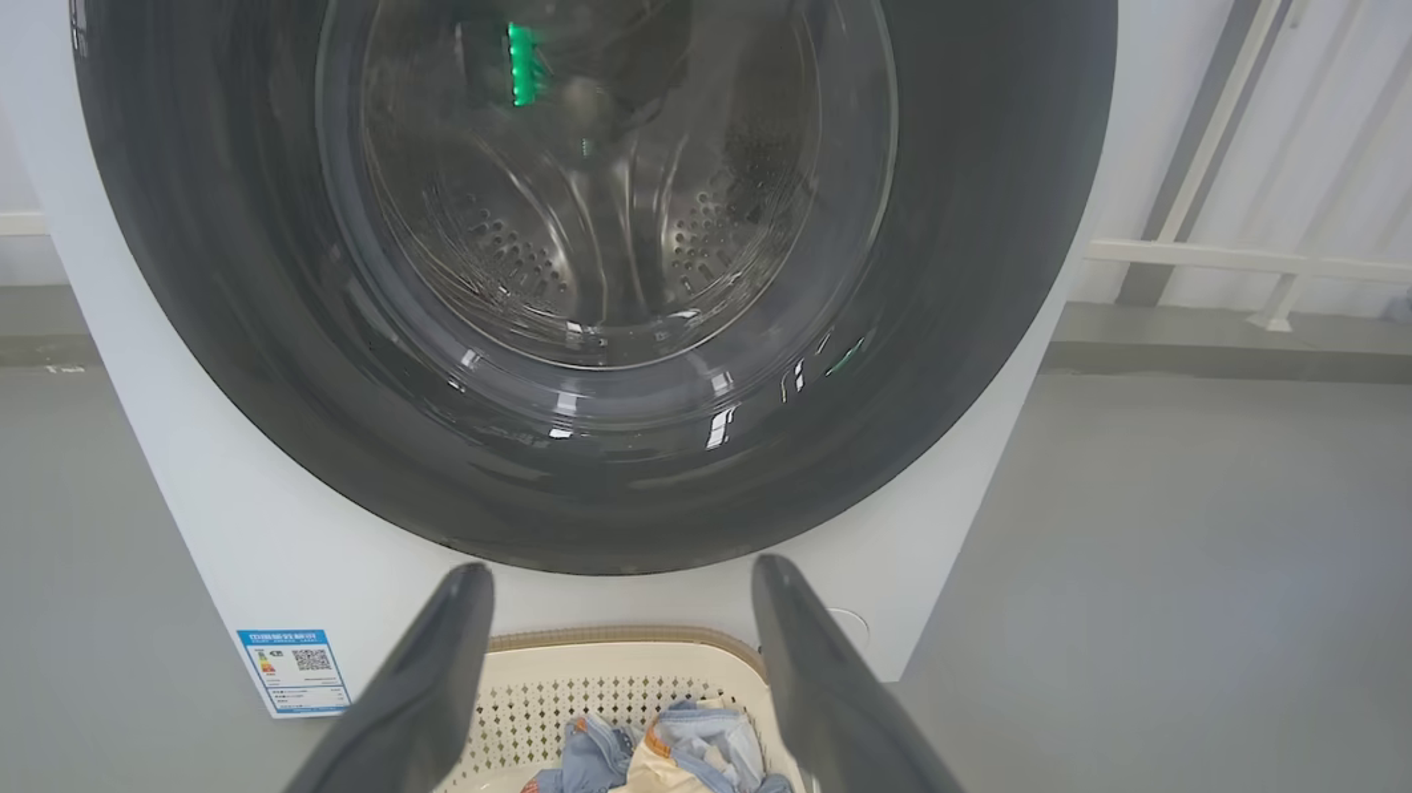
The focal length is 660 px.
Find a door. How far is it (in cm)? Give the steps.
Position in the image: (189, 331)
Opposite edges: (150, 288), (1048, 288)
Size in the image = 1048 - 150 = 898 px
Actual size ≈ 45.2 cm
Depth = focal length · actual size / size in the image = 660 · 45.2 / 898 = 33.2 cm
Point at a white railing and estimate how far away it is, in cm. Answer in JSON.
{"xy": [1254, 259], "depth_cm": 122.2}
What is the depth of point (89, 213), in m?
0.316
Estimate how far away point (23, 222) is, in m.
0.995
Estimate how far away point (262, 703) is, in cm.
57.7
